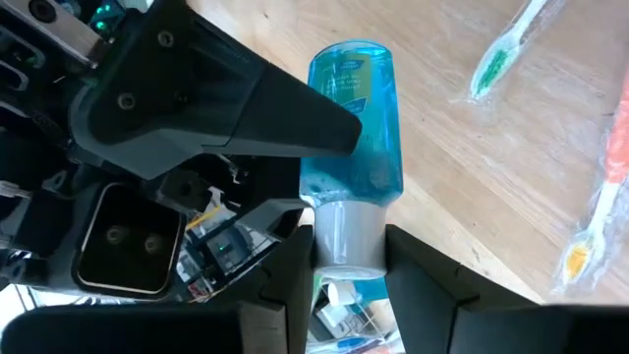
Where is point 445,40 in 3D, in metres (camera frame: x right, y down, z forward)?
(0.075, -0.082, 0.185)

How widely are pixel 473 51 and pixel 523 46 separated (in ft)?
0.085

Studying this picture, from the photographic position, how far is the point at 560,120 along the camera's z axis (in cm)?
15.9

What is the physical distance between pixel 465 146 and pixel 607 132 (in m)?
0.075

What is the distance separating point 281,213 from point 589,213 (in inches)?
6.53

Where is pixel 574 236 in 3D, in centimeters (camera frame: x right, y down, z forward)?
(15.0, 3.3, 18.3)

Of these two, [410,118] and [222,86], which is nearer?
[222,86]

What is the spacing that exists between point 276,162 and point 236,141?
0.061 m

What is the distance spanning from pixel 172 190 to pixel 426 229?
226 millimetres

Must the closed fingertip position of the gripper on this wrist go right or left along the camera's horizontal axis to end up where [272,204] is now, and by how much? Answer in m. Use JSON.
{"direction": "left", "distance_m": 0.031}

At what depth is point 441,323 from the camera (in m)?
0.064

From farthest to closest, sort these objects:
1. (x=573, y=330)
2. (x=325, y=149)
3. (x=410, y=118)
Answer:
(x=410, y=118) → (x=325, y=149) → (x=573, y=330)

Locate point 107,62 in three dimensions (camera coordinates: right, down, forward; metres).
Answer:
(-0.064, -0.036, 0.097)

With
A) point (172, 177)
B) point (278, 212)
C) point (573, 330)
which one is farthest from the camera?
point (278, 212)

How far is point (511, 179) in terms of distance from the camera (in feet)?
0.646

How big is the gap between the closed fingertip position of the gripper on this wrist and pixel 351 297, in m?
0.214

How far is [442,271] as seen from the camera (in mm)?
71

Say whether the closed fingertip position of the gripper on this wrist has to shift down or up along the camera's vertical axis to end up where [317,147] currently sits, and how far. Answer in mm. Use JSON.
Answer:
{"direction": "up", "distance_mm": 28}

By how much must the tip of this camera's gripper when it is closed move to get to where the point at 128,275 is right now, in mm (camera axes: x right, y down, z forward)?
(-88, 20, 20)

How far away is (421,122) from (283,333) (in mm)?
203

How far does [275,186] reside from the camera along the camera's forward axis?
0.491 feet

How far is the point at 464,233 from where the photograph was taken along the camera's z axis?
0.832ft

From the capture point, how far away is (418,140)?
0.795 feet

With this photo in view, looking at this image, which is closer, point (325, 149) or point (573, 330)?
point (573, 330)

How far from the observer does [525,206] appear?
19.9cm

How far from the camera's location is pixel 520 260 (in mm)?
223
